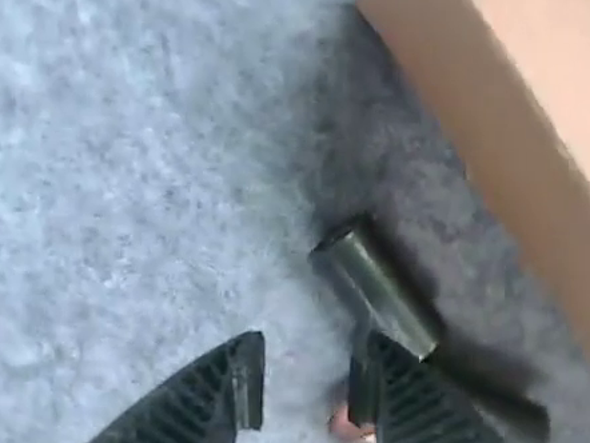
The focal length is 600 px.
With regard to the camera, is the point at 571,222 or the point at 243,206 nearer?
the point at 571,222

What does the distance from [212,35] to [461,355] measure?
0.342 ft

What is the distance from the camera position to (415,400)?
3.89 inches

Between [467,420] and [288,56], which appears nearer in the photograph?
[467,420]

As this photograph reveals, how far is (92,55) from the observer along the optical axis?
0.492 feet

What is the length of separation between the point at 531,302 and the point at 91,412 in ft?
0.390

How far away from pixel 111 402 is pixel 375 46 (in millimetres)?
113

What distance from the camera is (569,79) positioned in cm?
14.9

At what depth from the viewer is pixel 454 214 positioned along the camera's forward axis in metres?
0.155

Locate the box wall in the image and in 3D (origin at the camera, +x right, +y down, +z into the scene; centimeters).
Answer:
[534,168], at (4.5, -1.0, 11.0)

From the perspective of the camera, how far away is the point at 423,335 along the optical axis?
14.8 centimetres

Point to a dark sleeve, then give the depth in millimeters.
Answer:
[374, 284], 142 millimeters

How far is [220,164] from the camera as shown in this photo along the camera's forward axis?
0.503 feet

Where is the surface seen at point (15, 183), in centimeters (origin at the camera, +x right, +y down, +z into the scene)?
(-6.8, -0.9, 15.3)

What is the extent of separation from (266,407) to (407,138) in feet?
0.261

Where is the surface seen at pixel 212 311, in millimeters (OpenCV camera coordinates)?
(-21, 23, 157)

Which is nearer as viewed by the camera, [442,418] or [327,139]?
[442,418]

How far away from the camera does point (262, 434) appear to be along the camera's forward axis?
0.160m

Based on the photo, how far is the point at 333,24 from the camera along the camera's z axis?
5.92 inches
